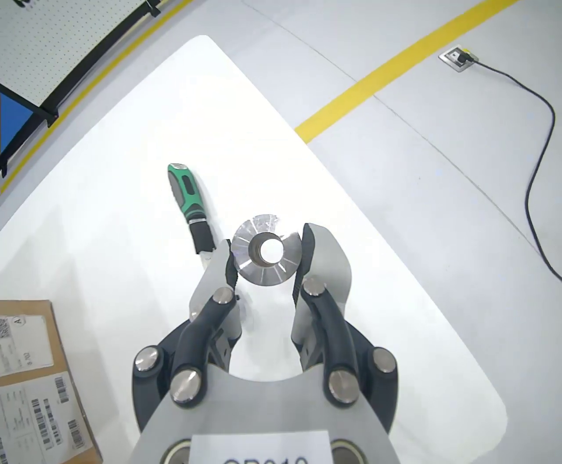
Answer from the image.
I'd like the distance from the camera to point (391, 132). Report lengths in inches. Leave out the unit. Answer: 31.2
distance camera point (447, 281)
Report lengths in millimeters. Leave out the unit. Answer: 638
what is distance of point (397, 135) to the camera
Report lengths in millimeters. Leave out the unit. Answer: 785
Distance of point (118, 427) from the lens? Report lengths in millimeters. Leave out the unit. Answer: 228
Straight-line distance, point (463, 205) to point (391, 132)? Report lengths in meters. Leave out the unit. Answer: 0.364
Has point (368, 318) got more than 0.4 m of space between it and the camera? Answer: Nope
